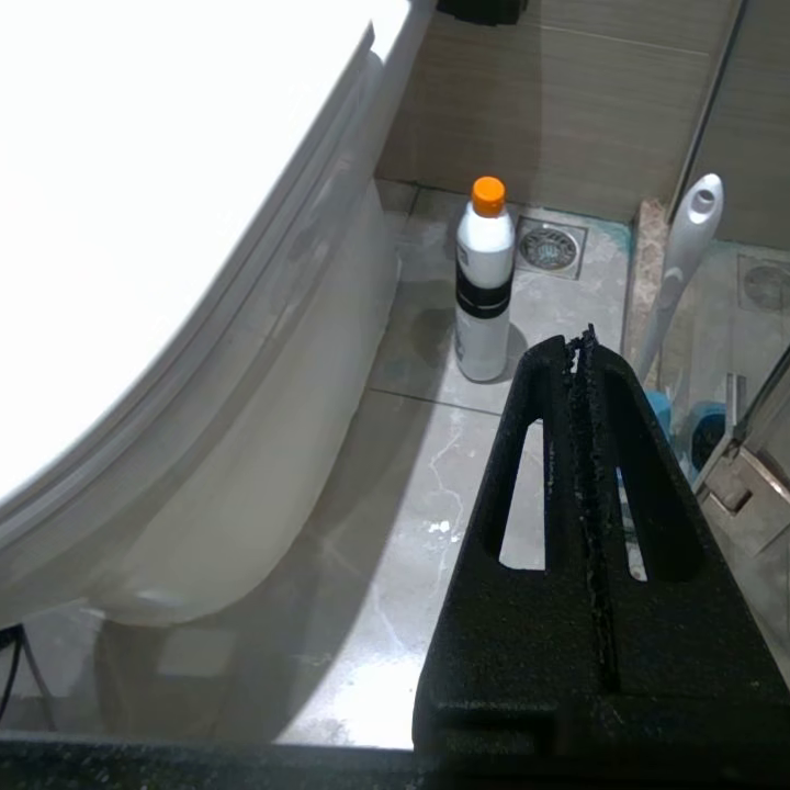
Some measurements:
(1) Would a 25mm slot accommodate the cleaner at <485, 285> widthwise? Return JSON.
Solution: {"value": false}
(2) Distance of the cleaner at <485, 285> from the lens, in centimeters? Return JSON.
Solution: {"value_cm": 70.9}
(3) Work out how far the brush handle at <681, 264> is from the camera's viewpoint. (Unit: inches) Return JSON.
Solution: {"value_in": 18.2}
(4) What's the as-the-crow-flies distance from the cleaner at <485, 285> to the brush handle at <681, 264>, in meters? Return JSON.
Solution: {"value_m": 0.282}
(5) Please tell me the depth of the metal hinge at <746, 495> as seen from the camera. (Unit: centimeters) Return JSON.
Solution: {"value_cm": 47.6}
